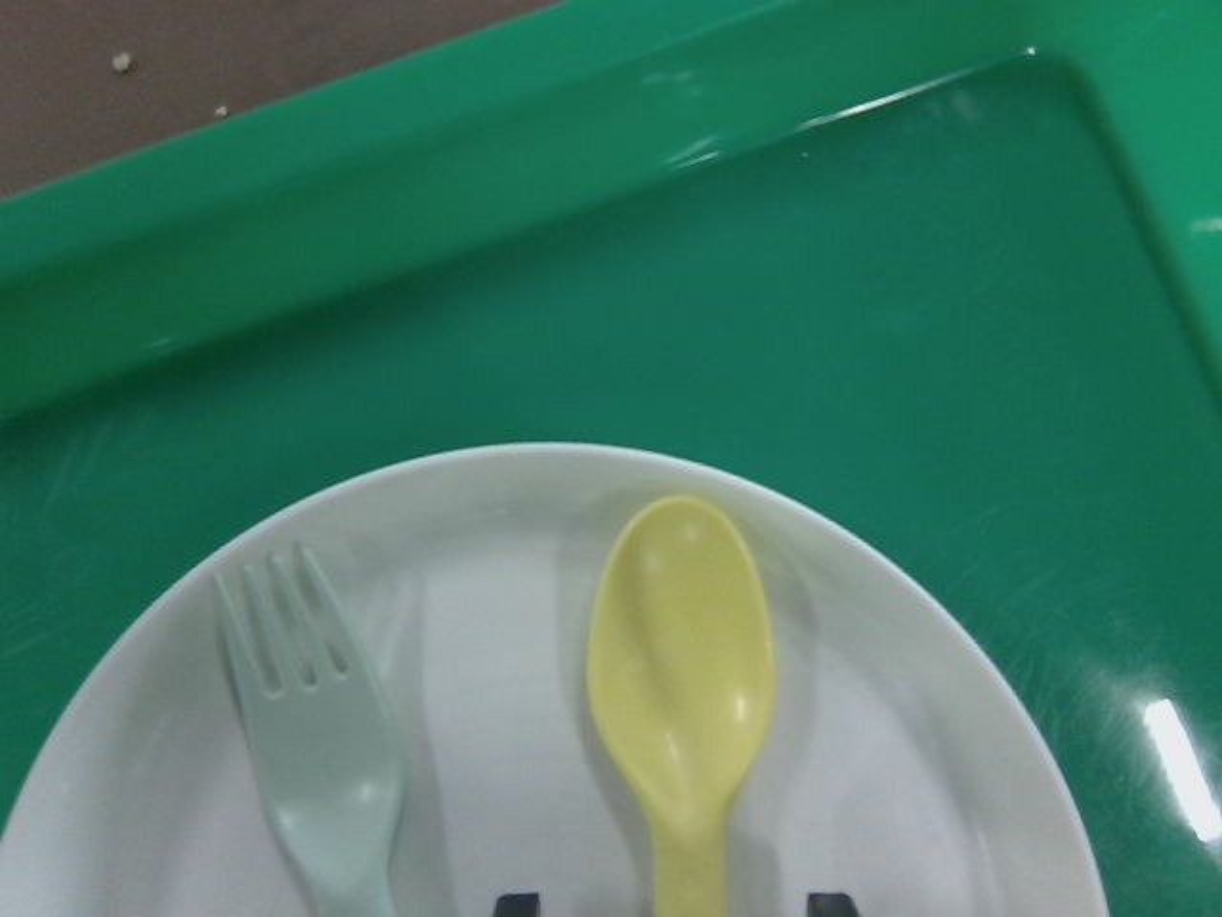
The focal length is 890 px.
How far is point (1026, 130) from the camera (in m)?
0.179
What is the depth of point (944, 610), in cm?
16.9
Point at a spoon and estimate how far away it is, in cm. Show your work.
Location: (680, 669)
Endpoints: (590, 706), (772, 706)
Size in pixels = 772 - 590 = 182 px
Real size ~ 3.2 cm
Distance from the camera = focal length * real size / size in pixels = 890 * 3.2 / 182 = 15.6 cm
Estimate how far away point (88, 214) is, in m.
0.144
